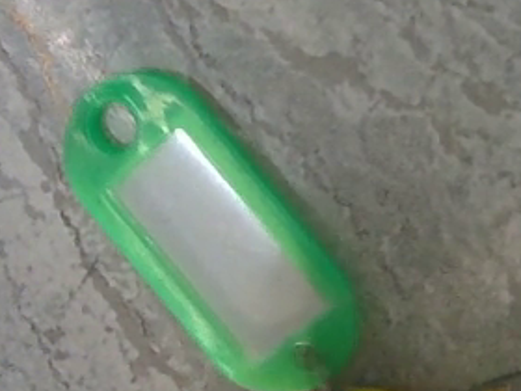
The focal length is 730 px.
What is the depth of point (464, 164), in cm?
8.9
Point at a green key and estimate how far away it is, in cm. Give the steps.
Position in the image: (159, 168)
Endpoints: (93, 87), (325, 377)
Apparent span = sqrt((325 - 93)**2 + (377 - 87)**2) = 371 px
Real span ~ 4.9 cm
Depth = focal length * real span / apparent span = 730 * 4.9 / 371 = 9.6 cm
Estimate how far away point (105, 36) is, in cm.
9.4
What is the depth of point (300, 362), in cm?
9.7
